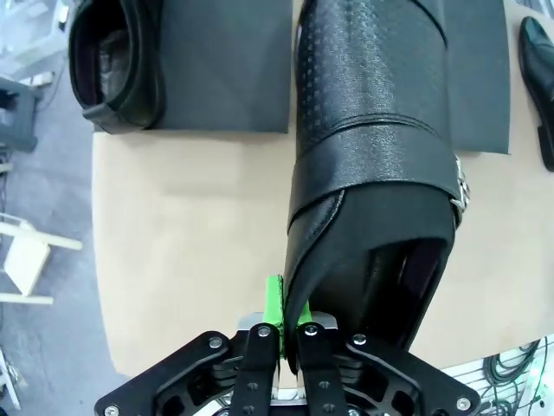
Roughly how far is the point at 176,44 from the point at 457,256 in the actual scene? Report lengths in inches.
Around 16.4 in
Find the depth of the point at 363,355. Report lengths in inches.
Around 3.6 in
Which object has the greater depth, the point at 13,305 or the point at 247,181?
The point at 13,305
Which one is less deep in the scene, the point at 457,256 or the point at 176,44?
The point at 176,44
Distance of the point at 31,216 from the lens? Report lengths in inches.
Around 48.4 in
